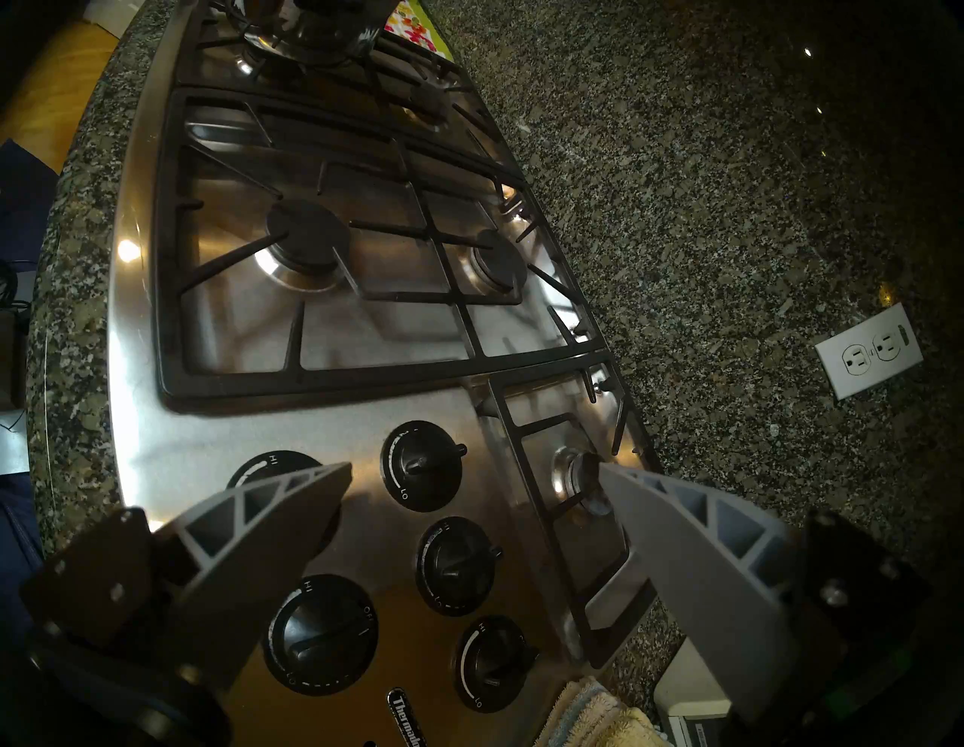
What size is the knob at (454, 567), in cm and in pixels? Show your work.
Physical size ~ 6.7 cm
Edge pixels: (443, 614), (467, 519)
Size in the image = sqrt((467 - 443)**2 + (614 - 519)**2) = 98 px
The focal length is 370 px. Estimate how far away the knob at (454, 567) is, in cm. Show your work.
Depth = focal length * physical size / size in the image = 370 * 6.7 / 98 = 25.3 cm
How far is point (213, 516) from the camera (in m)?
0.070
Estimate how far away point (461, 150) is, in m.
0.474
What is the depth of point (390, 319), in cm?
33.4
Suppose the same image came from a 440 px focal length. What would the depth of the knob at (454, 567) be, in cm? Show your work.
Depth = focal length * physical size / size in the image = 440 * 6.7 / 98 = 30.1 cm
